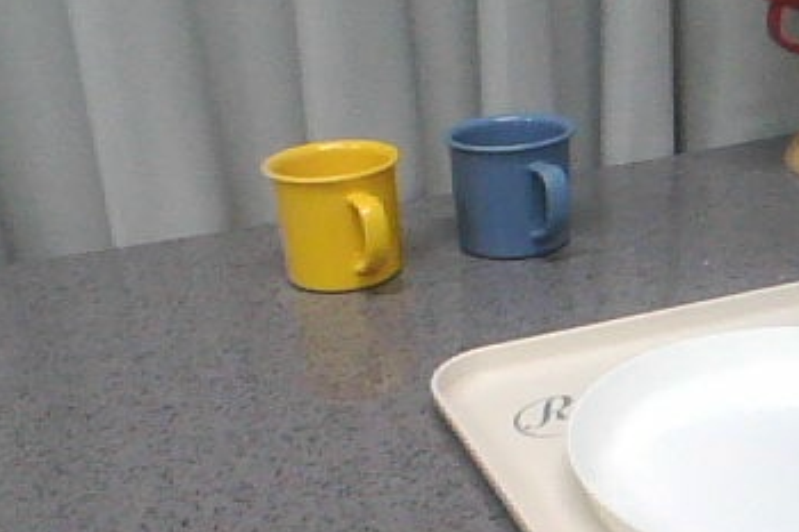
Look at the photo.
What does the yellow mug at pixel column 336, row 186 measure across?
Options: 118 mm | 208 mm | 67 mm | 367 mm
67 mm

